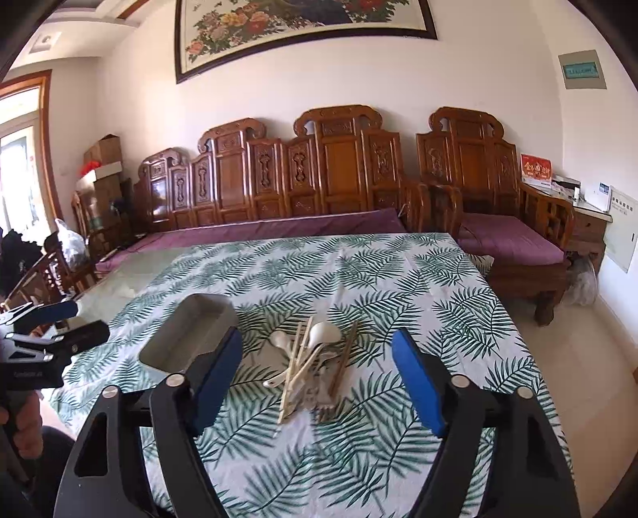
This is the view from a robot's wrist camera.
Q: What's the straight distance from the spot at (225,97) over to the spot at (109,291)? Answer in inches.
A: Somewhere around 54.2in.
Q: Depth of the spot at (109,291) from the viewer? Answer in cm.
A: Roughly 64.8cm.
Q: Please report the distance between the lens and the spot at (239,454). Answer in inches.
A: The spot at (239,454) sits about 9.1in away.
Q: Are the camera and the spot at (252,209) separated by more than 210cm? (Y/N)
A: N
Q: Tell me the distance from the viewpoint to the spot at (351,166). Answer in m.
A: Roughly 1.298m.
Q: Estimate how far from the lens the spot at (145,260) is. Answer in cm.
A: 84.6cm, roughly.
